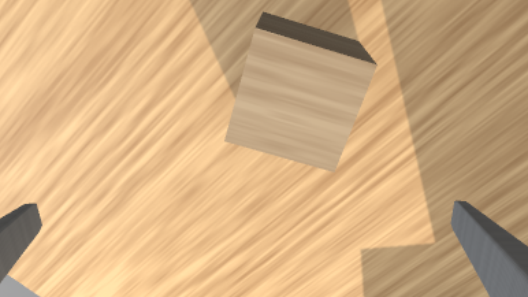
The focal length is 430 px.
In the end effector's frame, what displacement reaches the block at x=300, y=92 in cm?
right: 1.6 centimetres, up: 1.6 centimetres and forward: 5.2 centimetres
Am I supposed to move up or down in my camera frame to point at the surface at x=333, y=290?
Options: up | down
down
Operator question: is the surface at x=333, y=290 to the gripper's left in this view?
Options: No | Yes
No
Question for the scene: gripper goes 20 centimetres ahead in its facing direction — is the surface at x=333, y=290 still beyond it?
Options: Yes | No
No
